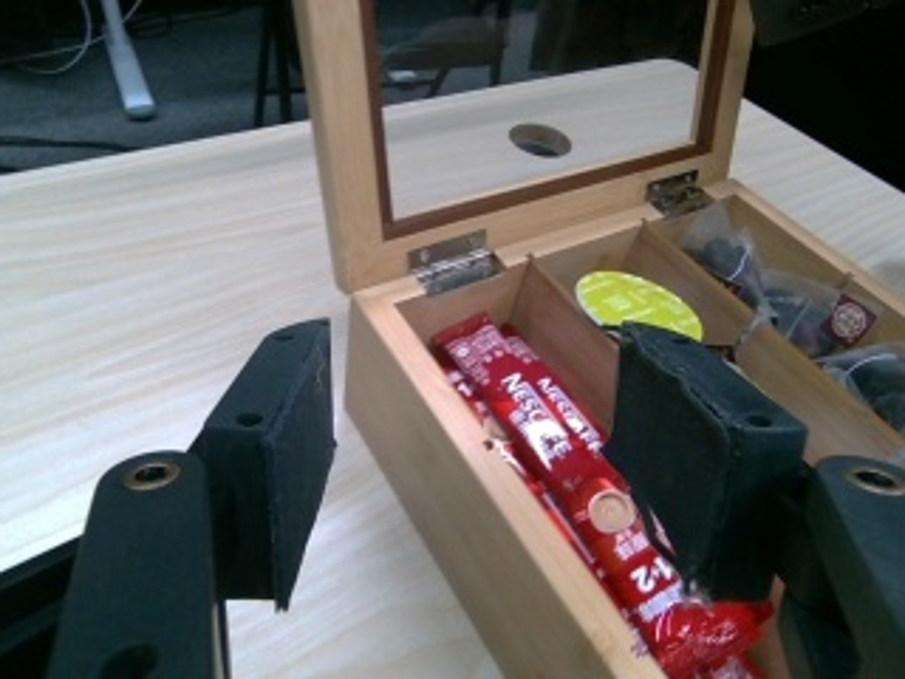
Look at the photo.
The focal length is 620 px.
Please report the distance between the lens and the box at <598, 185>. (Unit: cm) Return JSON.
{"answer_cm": 28.2}
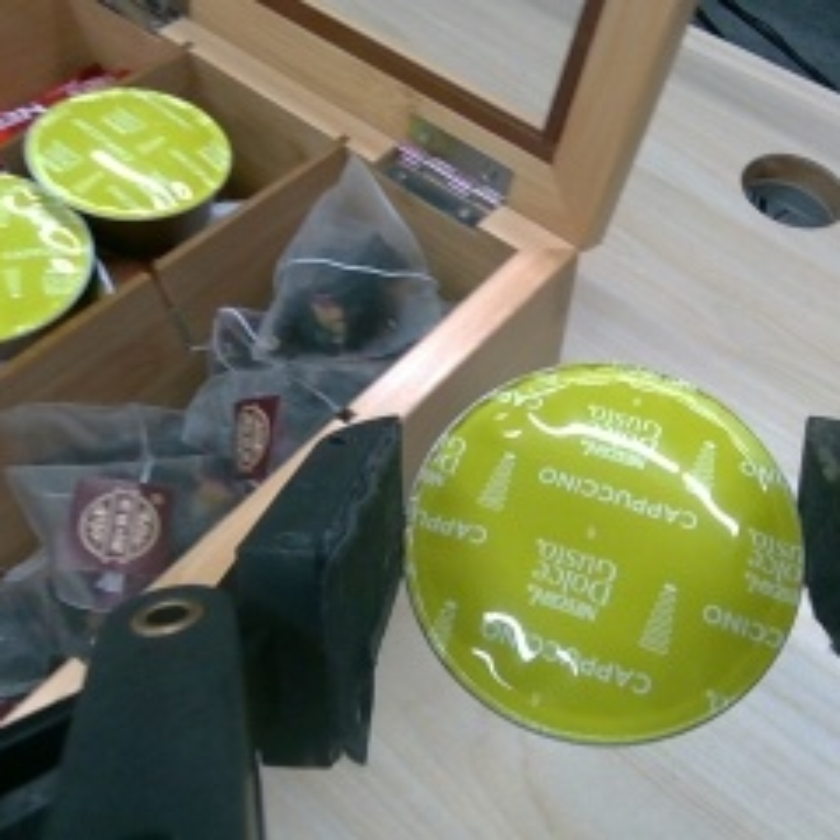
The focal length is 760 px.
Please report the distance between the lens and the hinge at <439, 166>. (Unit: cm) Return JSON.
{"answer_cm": 22.4}
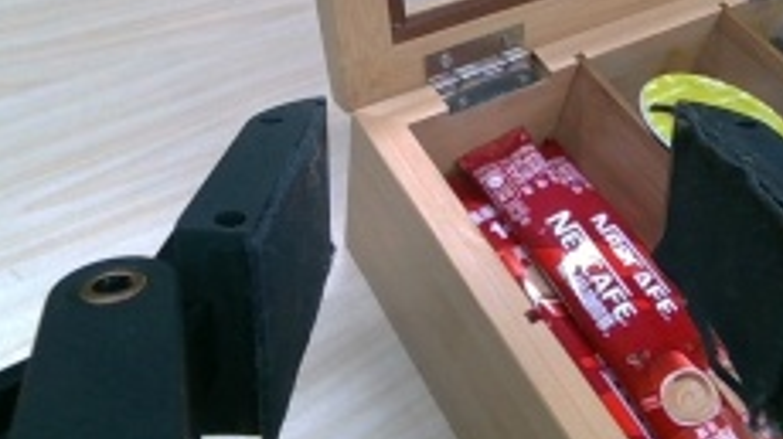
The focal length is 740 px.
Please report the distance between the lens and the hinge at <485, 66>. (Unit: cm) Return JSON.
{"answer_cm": 23.9}
